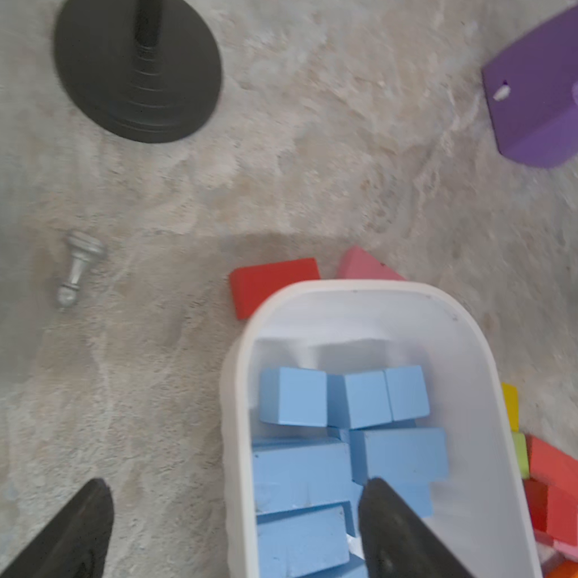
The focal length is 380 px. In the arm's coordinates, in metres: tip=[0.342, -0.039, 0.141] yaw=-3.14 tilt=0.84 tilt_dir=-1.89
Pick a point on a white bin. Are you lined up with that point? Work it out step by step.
White bin: pixel (327, 324)
Spot straight below the gripper: (160, 448)
Gap right in the image ≈ 0.103 m
Gap up in the image ≈ 0.069 m
Image right, in the arm's axes = (cos(yaw), sin(yaw)) = (cos(-3.14), sin(-3.14)) = (-1.000, -0.002)
Image up, in the arm's axes = (-sin(yaw), cos(yaw)) = (0.002, -1.000)
Move = gap right * image right + gap up * image up = 0.103 * (-1.000, -0.002) + 0.069 * (0.002, -1.000) = (-0.103, -0.069) m
Target = tip + move = (0.342, -0.039) + (-0.103, -0.069) = (0.239, -0.108) m
Distance to move = sqrt((-0.103)^2 + (-0.069)^2) = 0.124 m
Lined up (within 0.02 m)? 0.124 >= 0.02, so no
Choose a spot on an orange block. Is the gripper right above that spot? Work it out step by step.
Orange block: pixel (553, 468)
Spot straight below the gripper: (160, 448)
Gap right in the image ≈ 0.290 m
Gap up in the image ≈ -0.020 m
Image right, in the arm's axes = (cos(yaw), sin(yaw)) = (cos(-3.14), sin(-3.14)) = (-1.000, -0.002)
Image up, in the arm's axes = (-sin(yaw), cos(yaw)) = (0.002, -1.000)
Move = gap right * image right + gap up * image up = 0.290 * (-1.000, -0.002) + (-0.020) * (0.002, -1.000) = (-0.290, 0.019) m
Target = tip + move = (0.342, -0.039) + (-0.290, 0.019) = (0.052, -0.020) m
Distance to move = sqrt((-0.290)^2 + 0.019^2) = 0.291 m
Lined up (within 0.02 m)? 0.291 >= 0.02, so no
